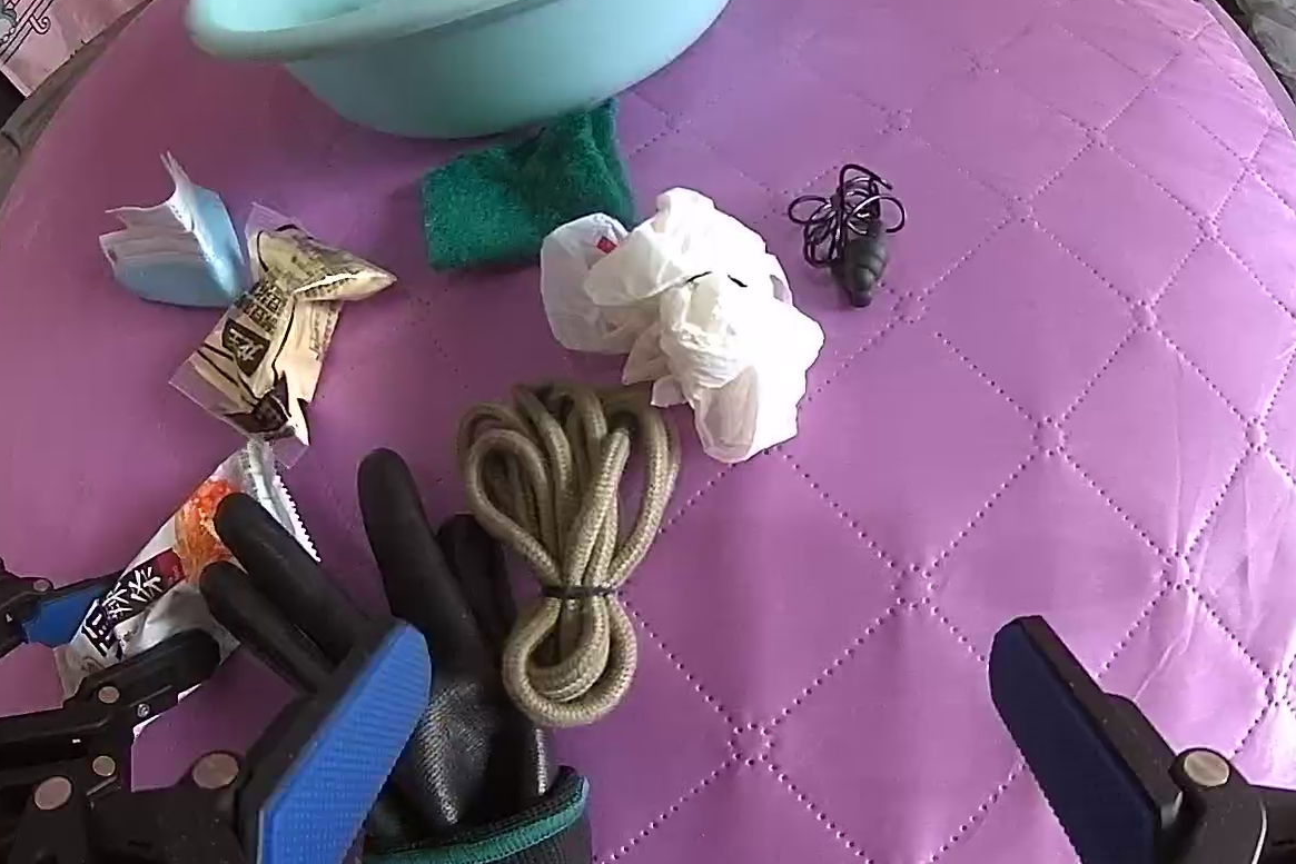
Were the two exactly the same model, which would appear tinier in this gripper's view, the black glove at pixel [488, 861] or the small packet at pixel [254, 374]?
The small packet.

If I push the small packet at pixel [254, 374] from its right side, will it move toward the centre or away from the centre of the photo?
Away from the centre.

